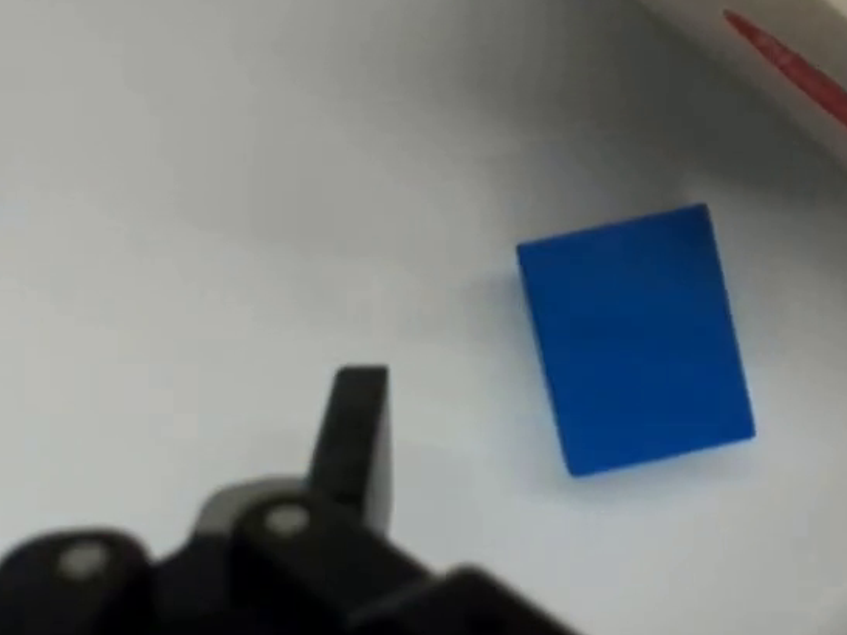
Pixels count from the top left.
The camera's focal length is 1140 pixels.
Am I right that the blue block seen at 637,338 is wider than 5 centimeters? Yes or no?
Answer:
No
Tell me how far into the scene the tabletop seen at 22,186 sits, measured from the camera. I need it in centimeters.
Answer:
Roughly 18.3 centimeters
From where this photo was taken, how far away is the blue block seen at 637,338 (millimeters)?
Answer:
Roughly 172 millimeters
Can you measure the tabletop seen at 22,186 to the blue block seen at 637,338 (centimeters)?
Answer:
Roughly 10.1 centimeters
